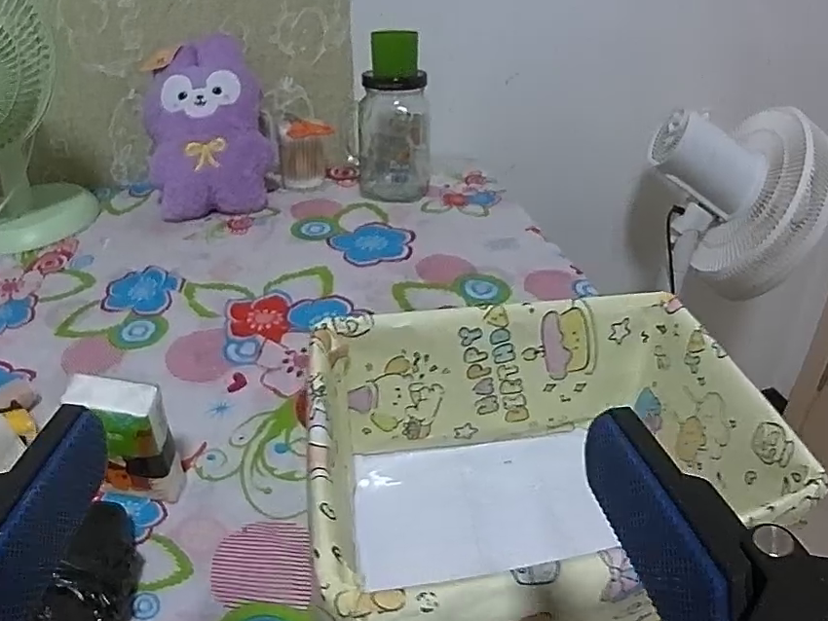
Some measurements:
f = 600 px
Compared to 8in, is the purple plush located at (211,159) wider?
No.
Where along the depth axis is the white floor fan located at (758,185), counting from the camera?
67.4cm.
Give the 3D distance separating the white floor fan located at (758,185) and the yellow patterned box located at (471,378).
63.8cm.
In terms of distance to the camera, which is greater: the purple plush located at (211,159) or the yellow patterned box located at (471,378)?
The purple plush.
